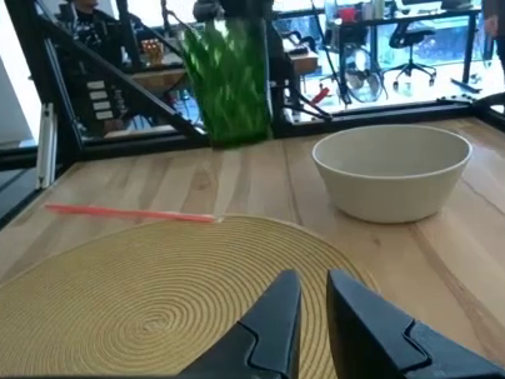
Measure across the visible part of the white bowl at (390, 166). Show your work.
Physical span ~ 13.5 cm
Edges: (320, 174), (460, 174)
Apparent span = 460 - 320 = 140 px
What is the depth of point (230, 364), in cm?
6.0
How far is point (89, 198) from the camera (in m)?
0.570
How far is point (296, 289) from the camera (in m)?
0.093
